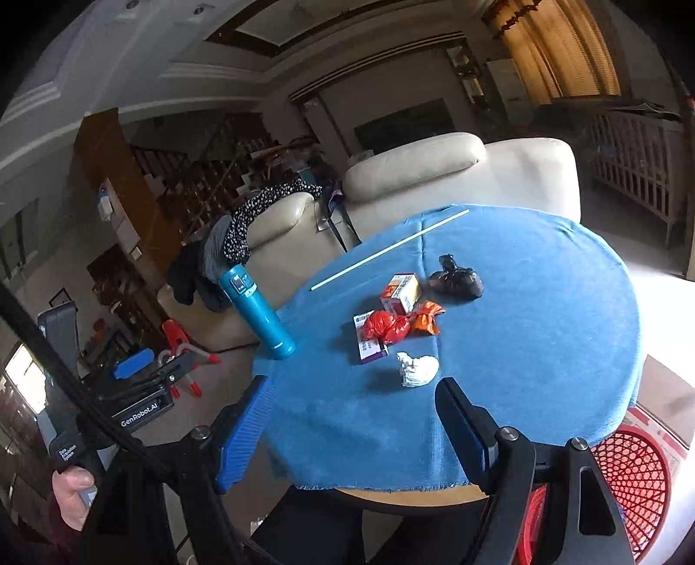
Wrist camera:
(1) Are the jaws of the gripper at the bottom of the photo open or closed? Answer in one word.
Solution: Open
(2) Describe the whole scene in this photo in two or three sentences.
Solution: A rounded table covered with a blue cloth stands in a living room, holding a teal bottle, small cartons, a thin pale stick and several crumpled bundles in red, orange, black and white. A cream sofa with clothes draped over it is behind the table, with a staircase on the left and a crib-like railing on the right. Dark gripper jaws reach in from the bottom, and a hand holds another device at the lower left.
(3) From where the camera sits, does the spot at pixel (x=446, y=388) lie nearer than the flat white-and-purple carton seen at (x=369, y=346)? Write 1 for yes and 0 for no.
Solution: 1
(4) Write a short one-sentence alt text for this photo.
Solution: Small items scattered on a blue-covered table in a living room, seen from between gripper jaws.
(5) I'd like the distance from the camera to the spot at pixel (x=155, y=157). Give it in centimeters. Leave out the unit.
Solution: 344.3
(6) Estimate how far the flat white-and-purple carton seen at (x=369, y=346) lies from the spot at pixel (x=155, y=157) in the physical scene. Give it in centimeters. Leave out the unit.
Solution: 561.8
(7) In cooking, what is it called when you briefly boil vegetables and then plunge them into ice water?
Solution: Blanching
